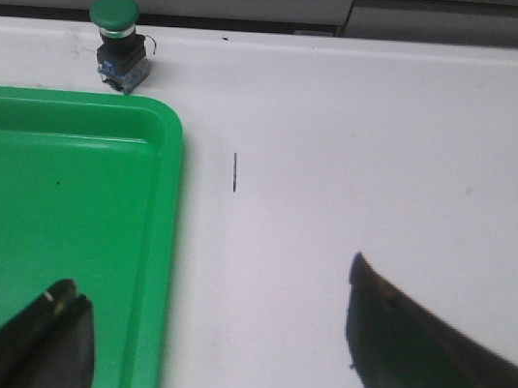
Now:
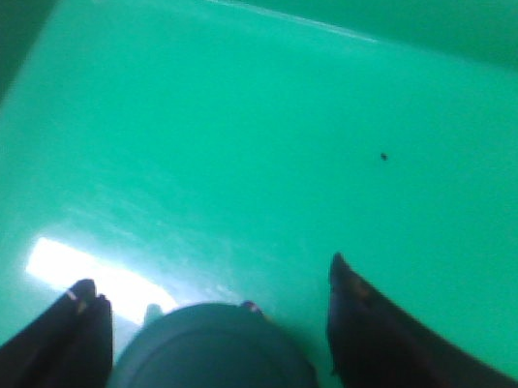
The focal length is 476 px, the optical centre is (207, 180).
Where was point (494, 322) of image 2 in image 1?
[109, 239]
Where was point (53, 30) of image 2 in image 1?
out of view
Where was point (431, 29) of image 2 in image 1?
[73, 125]
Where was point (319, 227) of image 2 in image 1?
[30, 219]
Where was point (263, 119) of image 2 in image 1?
[0, 178]
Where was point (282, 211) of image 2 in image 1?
[11, 216]
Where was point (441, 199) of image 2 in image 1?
[86, 195]
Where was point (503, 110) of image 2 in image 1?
[113, 154]
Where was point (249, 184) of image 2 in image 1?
out of view
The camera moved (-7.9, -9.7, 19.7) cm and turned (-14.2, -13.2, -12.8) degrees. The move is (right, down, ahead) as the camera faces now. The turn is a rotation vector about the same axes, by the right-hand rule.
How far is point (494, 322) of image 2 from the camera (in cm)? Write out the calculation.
In image 1: (109, 239)
Lens distortion: small
With the camera's turn undone = (109, 239) rotated by (14.2, 13.2, 12.8) degrees = (222, 110)
Disparity in x = 222 - 494 = -272 px
Pixels from centre = 222 - 207 = 15 px
Depth = (focal length * move right - pixels from centre * move ahead) / disparity = (476 * (-7.9) - 15 * 19.7) / (-272) = (-3760.4 - 295.5) / (-272) = -4055.9 / (-272) = 14.9 cm
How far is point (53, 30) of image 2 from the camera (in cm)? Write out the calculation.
In image 1: out of view, so can't triangulate
Depth ~ 19.9 cm
